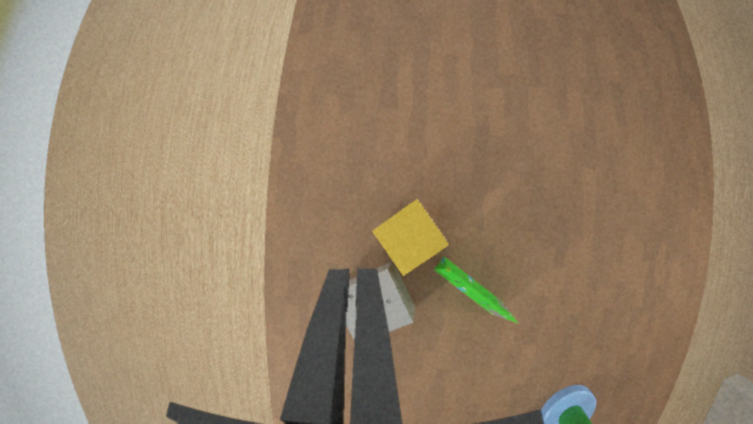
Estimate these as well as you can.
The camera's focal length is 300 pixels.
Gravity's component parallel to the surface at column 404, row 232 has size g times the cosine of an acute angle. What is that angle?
90 deg
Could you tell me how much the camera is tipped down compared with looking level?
80 deg
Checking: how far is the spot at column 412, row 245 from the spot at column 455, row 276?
5.4 centimeters
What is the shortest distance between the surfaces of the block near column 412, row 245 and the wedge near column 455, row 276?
1.6 centimeters
